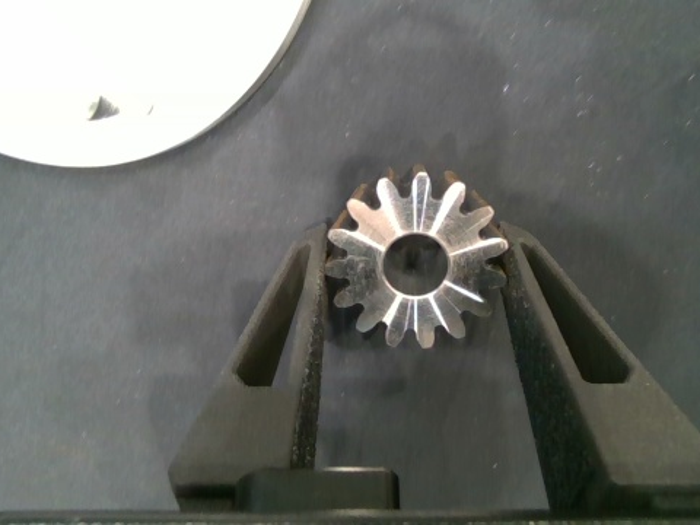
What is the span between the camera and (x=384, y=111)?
0.123 metres

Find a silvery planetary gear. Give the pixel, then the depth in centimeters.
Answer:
[414,261], 11.8 centimeters

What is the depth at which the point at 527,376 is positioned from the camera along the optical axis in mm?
95

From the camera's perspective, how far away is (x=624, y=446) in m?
0.065

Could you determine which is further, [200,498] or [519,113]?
[519,113]

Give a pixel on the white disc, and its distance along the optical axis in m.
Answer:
(98,73), 0.124 m

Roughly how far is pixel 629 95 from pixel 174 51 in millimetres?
115

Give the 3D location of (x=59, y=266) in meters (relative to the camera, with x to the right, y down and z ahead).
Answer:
(-0.089, 0.001, 0.148)

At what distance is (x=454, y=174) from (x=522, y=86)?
1.08 inches

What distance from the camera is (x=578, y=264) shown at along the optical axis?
0.128 metres

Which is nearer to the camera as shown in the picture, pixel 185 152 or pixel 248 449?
pixel 248 449

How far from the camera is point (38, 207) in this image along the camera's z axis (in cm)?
14.3

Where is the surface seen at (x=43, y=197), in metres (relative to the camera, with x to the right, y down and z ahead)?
(-0.091, -0.019, 0.142)

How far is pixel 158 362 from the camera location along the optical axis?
0.153 metres

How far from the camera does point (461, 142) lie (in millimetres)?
123

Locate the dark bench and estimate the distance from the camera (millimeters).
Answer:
(683,131), 116 millimeters

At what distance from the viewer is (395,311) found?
0.116 m

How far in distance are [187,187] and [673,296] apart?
139mm

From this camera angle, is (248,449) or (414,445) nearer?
(248,449)

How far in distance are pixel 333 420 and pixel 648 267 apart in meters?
0.103
